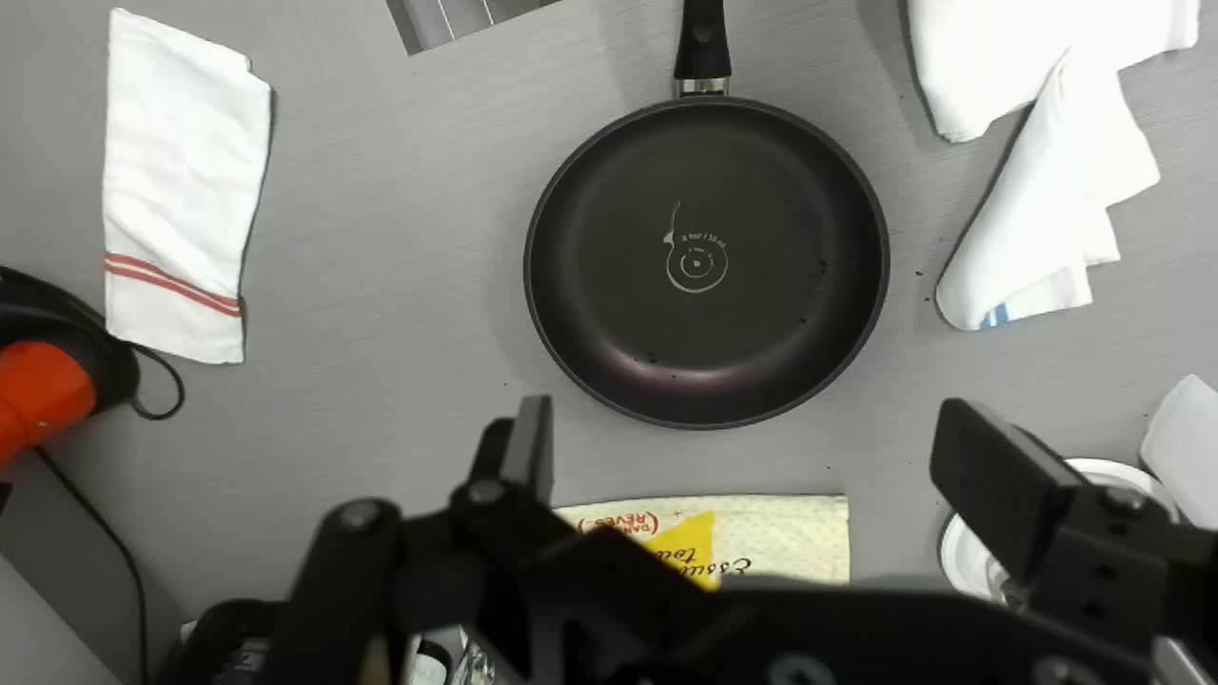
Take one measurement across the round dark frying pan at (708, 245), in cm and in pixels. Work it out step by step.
Real size ~ 31.1 cm
Edge pixels: (584, 142), (858, 350)
Size in the image = sqrt((858 - 584)**2 + (350 - 142)**2) = 344 px
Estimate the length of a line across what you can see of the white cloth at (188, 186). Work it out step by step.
Real size ~ 14.9 cm
Edge pixels: (103, 183), (258, 190)
Size in the image = sqrt((258 - 103)**2 + (190 - 183)**2) = 155 px
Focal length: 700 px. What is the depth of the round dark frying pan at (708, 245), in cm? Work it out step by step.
Depth = focal length * real size / size in the image = 700 * 31.1 / 344 = 63.3 cm
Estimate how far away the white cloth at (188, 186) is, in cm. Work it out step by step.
Depth = focal length * real size / size in the image = 700 * 14.9 / 155 = 67.3 cm
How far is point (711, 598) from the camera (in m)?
0.086
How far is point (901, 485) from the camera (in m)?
0.764
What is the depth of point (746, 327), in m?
0.694
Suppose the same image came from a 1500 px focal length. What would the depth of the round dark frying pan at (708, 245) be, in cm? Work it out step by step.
Depth = focal length * real size / size in the image = 1500 * 31.1 / 344 = 135.6 cm
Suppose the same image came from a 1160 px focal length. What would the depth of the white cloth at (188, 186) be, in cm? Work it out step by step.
Depth = focal length * real size / size in the image = 1160 * 14.9 / 155 = 111.5 cm
